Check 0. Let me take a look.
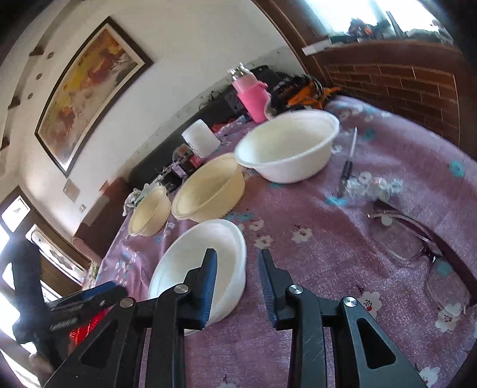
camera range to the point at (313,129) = 0.249 meters
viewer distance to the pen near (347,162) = 0.194 meters
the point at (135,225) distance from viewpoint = 0.435 meters
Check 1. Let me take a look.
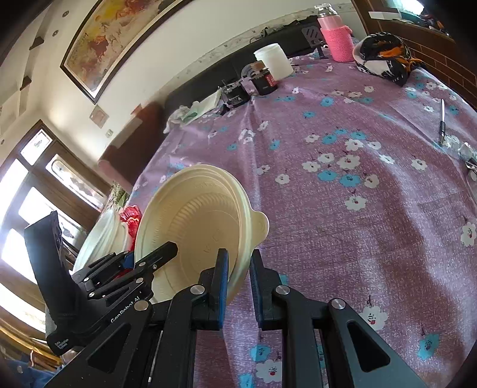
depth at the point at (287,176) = 0.223 meters
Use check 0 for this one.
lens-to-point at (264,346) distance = 0.117 meters
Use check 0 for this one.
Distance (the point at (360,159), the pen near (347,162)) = 0.021 meters
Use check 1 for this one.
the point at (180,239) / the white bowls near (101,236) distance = 0.141 meters
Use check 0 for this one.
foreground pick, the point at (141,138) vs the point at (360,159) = the point at (360,159)
